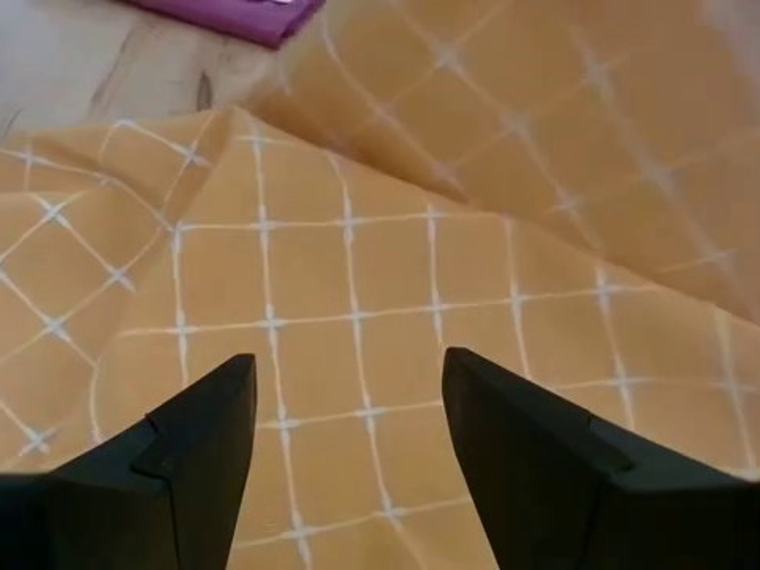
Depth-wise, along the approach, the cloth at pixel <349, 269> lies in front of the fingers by 12.3 cm.
